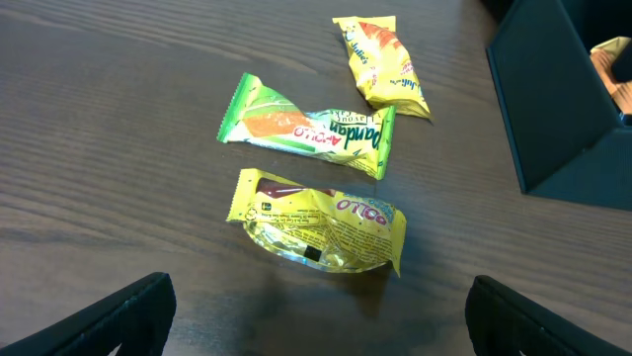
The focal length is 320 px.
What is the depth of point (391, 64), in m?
0.261
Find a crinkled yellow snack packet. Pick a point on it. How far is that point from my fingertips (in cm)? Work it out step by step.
Where the fingertips would meet: pixel (315, 292), depth ≈ 9.5 cm
Crinkled yellow snack packet: pixel (334, 230), depth ≈ 18.4 cm
Ahead = object depth − fingertip depth = 18.4 − 9.5 = 8.9 cm
Right of the fingertips ≈ 1.0 cm
Down from the fingertips ≈ -0.4 cm
Distance = √(ahead² + right² + down²) = √(8.9² + 1.0² + (-0.4)²) = 9.0 cm
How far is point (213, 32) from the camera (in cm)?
30.7
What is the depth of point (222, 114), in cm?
25.3
